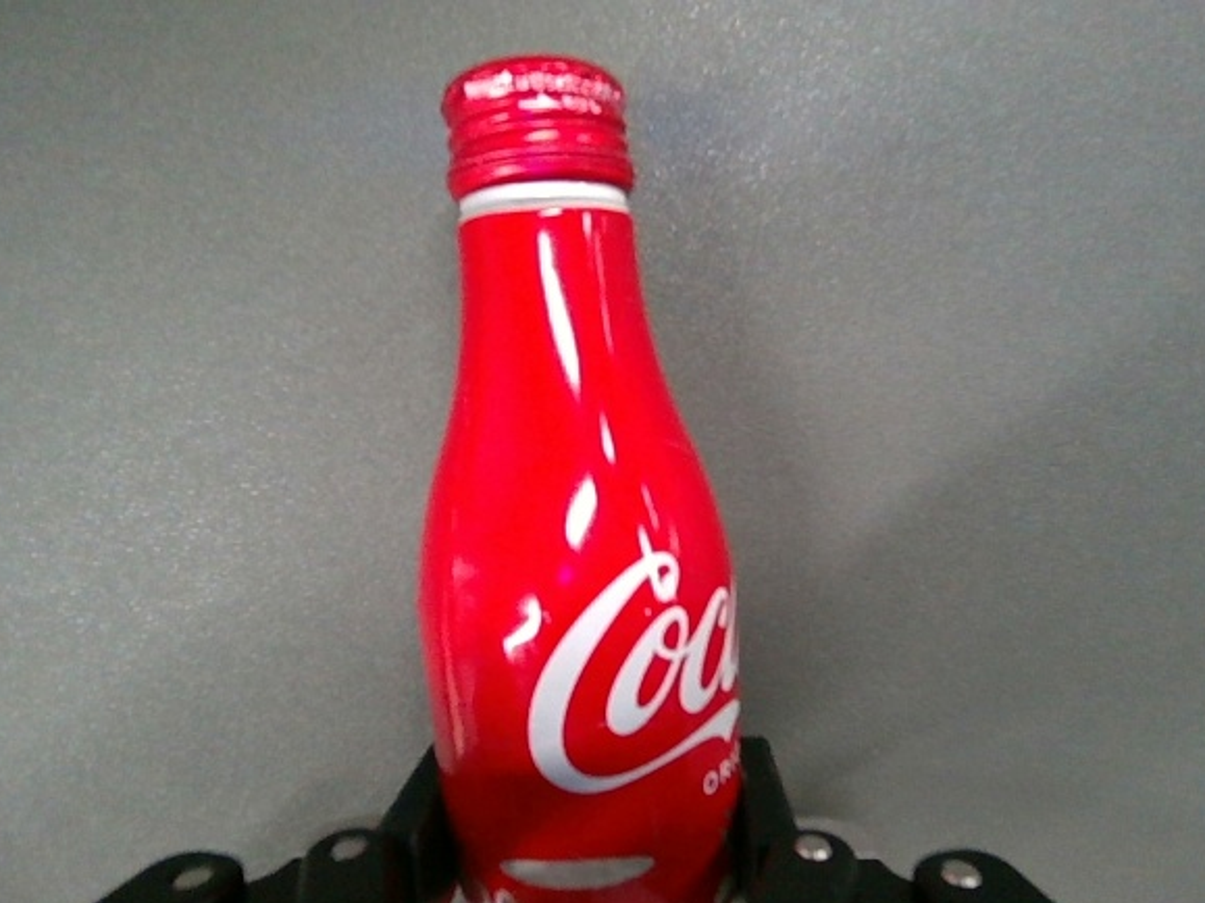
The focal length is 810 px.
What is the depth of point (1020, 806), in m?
0.169
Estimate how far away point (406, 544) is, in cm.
15.9
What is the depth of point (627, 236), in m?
0.118
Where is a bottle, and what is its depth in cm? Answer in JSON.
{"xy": [575, 566], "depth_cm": 10.8}
